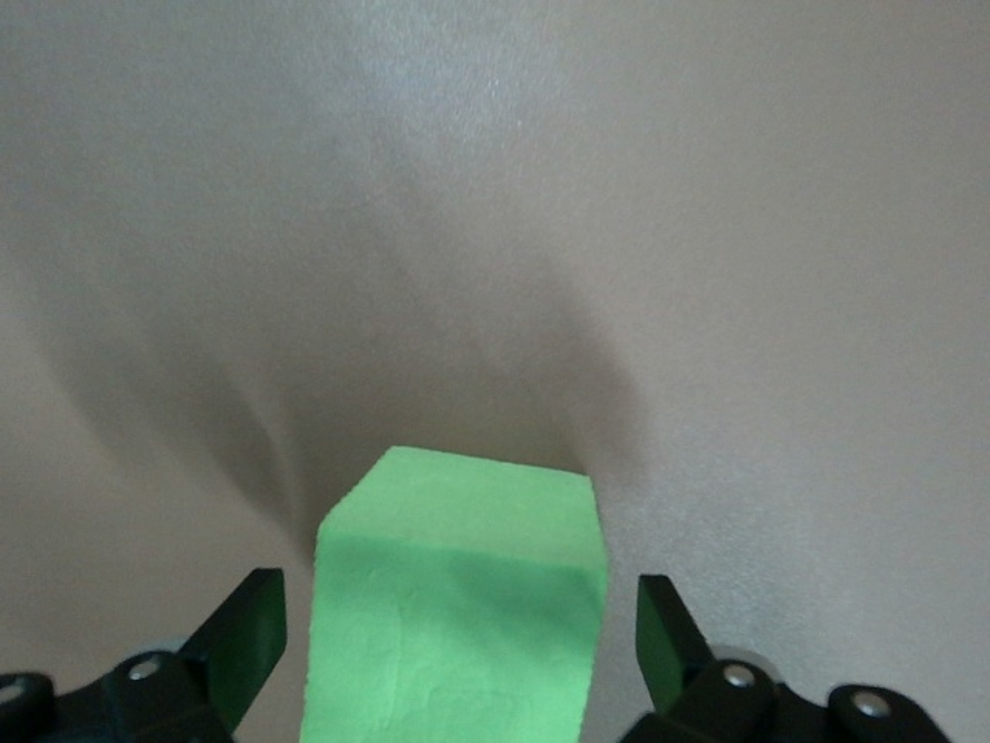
1. What is the Euclidean distance from the gripper fingertips to the green block at (458,596)?
4.7 cm
